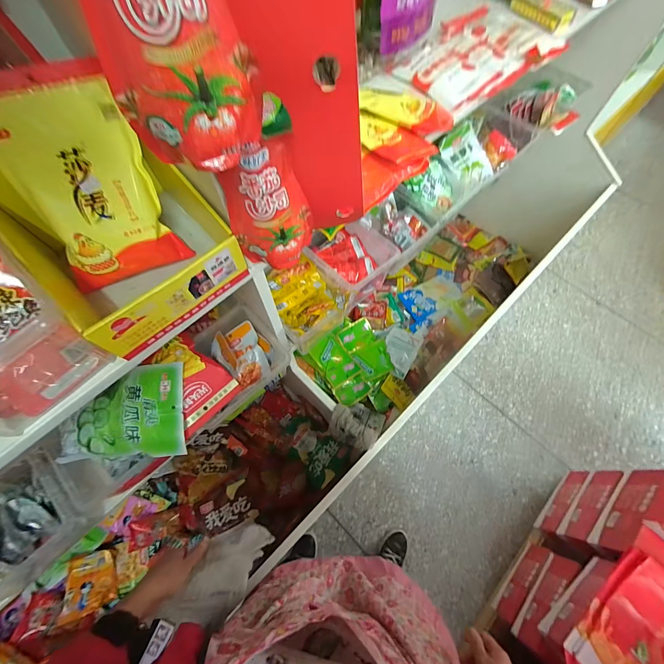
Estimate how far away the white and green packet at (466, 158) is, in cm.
83.5
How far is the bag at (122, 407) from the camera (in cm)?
54.4
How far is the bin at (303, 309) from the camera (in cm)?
70.1
